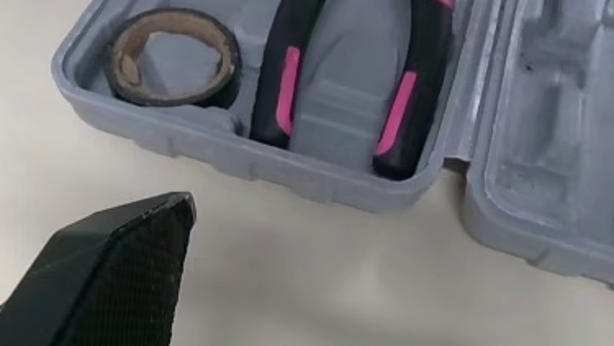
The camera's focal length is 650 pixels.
The dark tape roll has a width of 1.6in.
The dark tape roll has a depth from the camera of 8.5in.
